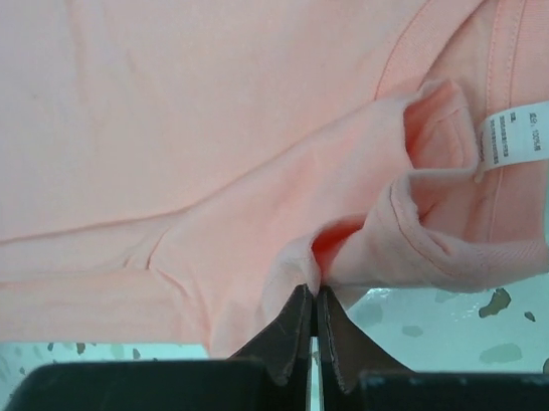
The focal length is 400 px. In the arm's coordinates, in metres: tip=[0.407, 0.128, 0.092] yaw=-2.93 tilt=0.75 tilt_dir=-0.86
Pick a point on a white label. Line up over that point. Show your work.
White label: at (519, 134)
Spot straight below the gripper: (375, 249)
Error right in the image ≈ 0.066 m
Error up in the image ≈ 0.060 m
Image right, in the arm's axes = (cos(yaw), sin(yaw)) = (cos(-2.93), sin(-2.93)) = (-0.978, -0.210)
Image up, in the arm's axes = (-sin(yaw), cos(yaw)) = (0.210, -0.978)
Move = error right × image right + error up × image up = 0.066 × (-0.978, -0.210) + 0.060 × (0.210, -0.978) = (-0.052, -0.073) m
New position = tip + move = (0.407, 0.128) + (-0.052, -0.073) = (0.355, 0.055) m
Length of the move = √((-0.052)² + (-0.073)²) = 0.090 m
Lined up to begin with (within 0.02 m)? 0.090 ≥ 0.02, so no
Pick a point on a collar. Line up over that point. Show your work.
Collar: at (462, 246)
Spot straight below the gripper: (375, 249)
Error right in the image ≈ 0.050 m
Error up in the image ≈ 0.020 m
Image right, in the arm's axes = (cos(yaw), sin(yaw)) = (cos(-2.93), sin(-2.93)) = (-0.978, -0.210)
Image up, in the arm's axes = (-sin(yaw), cos(yaw)) = (0.210, -0.978)
Move = error right × image right + error up × image up = 0.050 × (-0.978, -0.210) + 0.020 × (0.210, -0.978) = (-0.045, -0.030) m
New position = tip + move = (0.407, 0.128) + (-0.045, -0.030) = (0.362, 0.098) m
Length of the move = √((-0.045)² + (-0.030)²) = 0.054 m
Lined up to begin with (within 0.02 m)? 0.054 ≥ 0.02, so no
